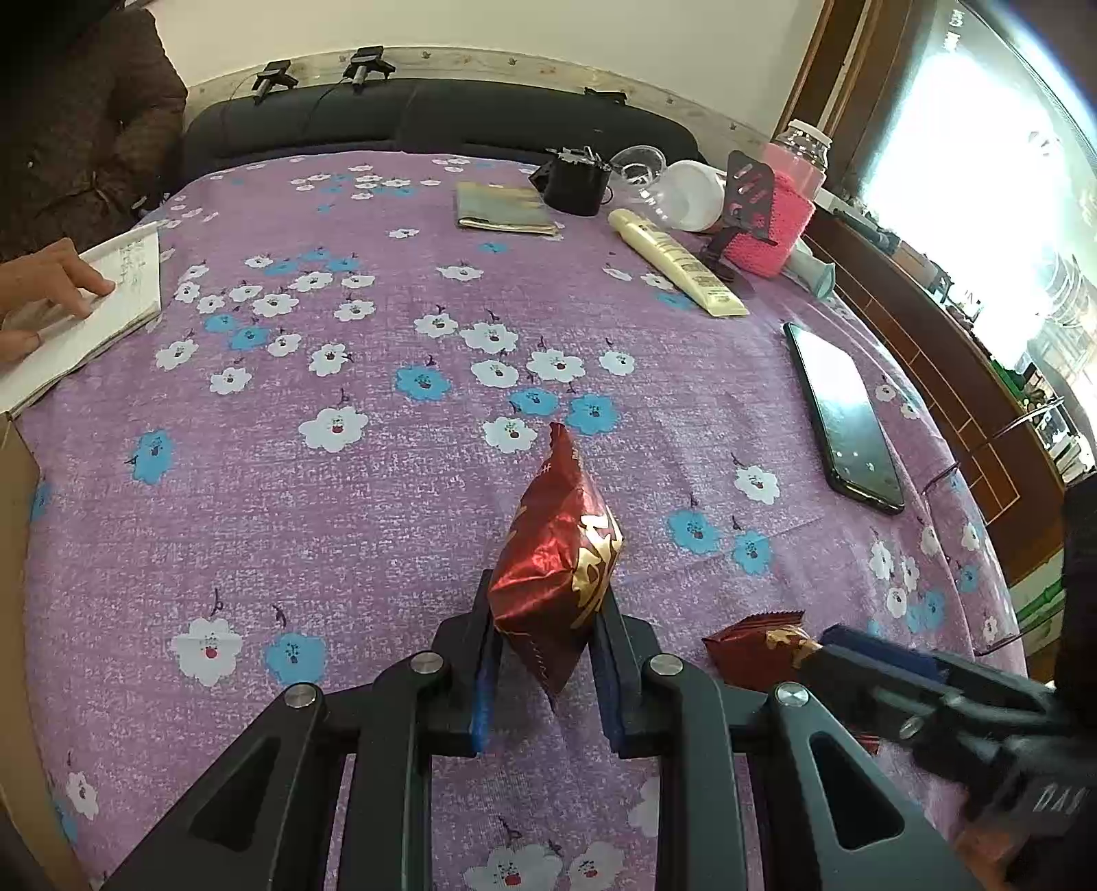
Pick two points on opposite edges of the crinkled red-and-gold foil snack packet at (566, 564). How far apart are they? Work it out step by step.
True size: about 2.6 cm
Endpoints: (505, 541), (609, 581)
Size in pixels = sqrt((609 - 505)^2 + (581 - 541)^2) = 111 px
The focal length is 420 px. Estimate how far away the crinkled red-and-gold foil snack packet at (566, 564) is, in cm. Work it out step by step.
Depth = focal length * true size / size in pixels = 420 * 2.6 / 111 = 9.8 cm
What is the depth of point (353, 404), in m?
0.158
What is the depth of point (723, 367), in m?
0.236
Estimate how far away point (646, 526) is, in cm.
15.6
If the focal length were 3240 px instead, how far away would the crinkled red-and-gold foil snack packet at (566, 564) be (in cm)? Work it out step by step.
Depth = focal length * true size / size in pixels = 3240 * 2.6 / 111 = 75.9 cm
